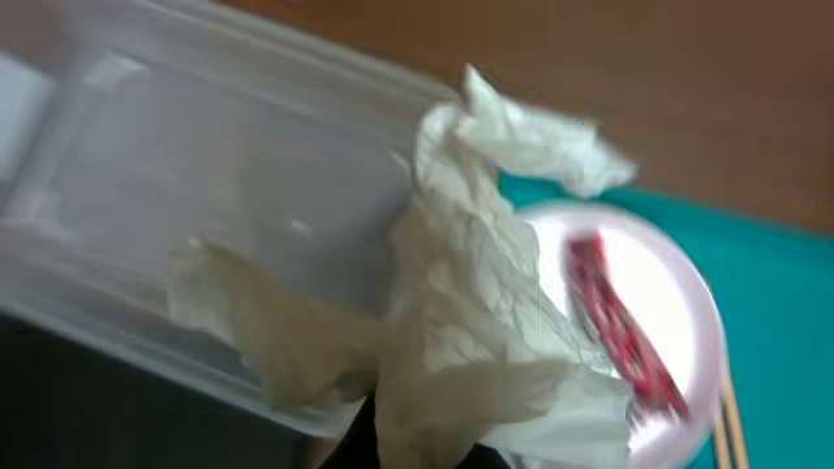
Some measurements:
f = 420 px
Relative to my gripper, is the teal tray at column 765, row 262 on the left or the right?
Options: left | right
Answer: right
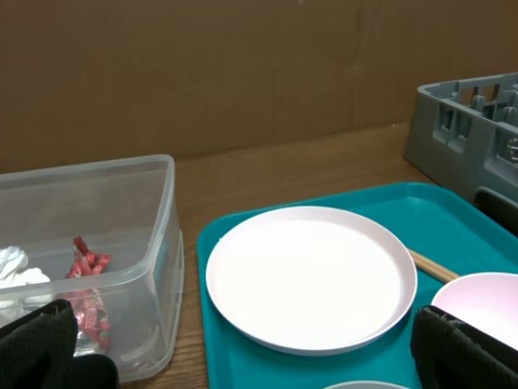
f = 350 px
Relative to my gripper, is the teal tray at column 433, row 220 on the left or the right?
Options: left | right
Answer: right
